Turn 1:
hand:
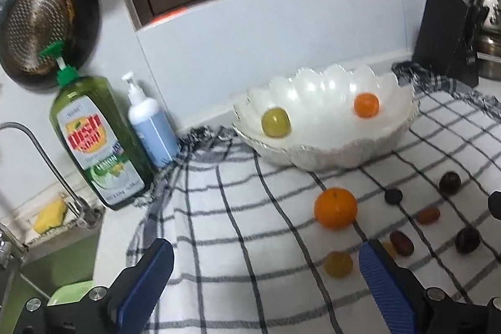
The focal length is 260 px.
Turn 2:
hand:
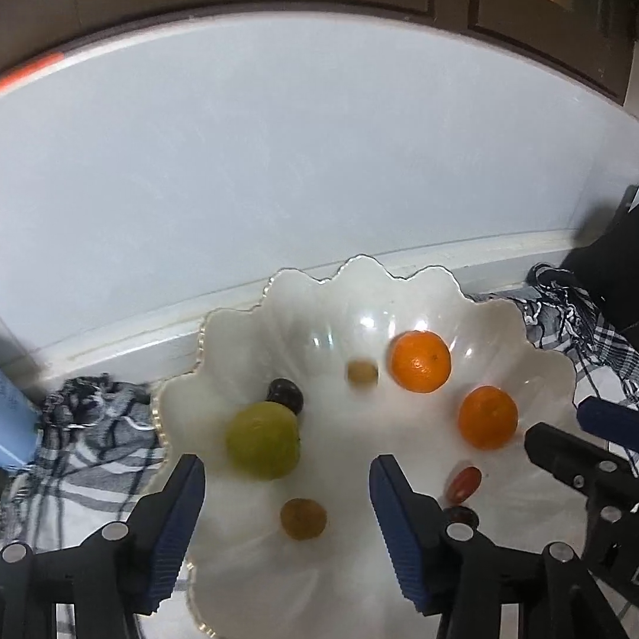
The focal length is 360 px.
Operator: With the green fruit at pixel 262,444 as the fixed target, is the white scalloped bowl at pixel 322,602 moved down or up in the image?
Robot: up
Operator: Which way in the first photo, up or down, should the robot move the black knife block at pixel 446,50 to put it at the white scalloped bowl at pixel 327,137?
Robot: down
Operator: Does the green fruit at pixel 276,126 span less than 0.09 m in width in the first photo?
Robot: yes
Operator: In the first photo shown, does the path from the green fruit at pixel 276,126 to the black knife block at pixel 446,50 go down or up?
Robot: up
